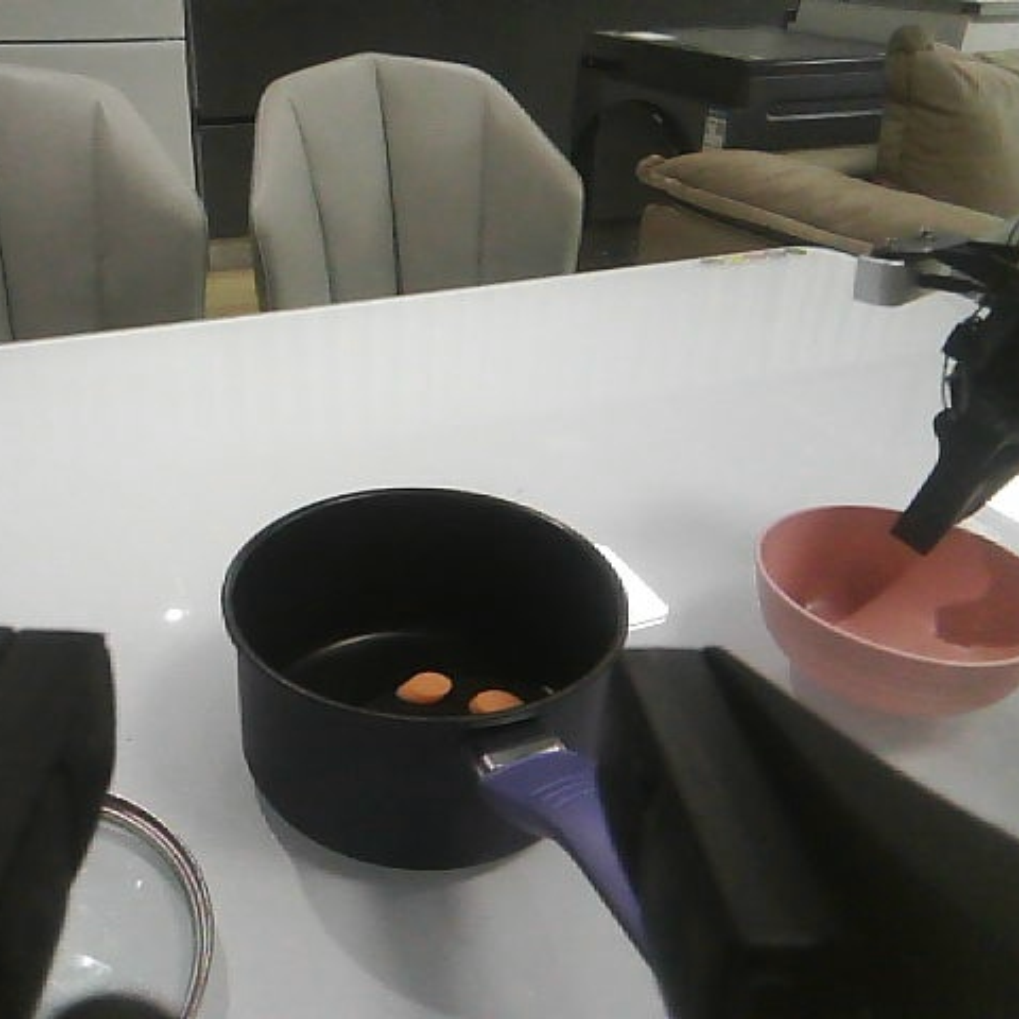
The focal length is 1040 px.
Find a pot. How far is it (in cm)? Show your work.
Location: (361, 593)
Edges: (420, 489), (436, 867)
Size in the image = √((436 - 420)² + (867 - 489)²) = 378 px
Actual size ≈ 17.3 cm
Depth = focal length · actual size / size in the image = 1040 · 17.3 / 378 = 47.6 cm
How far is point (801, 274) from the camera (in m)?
1.09
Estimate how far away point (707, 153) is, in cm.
191.2
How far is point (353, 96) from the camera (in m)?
1.43
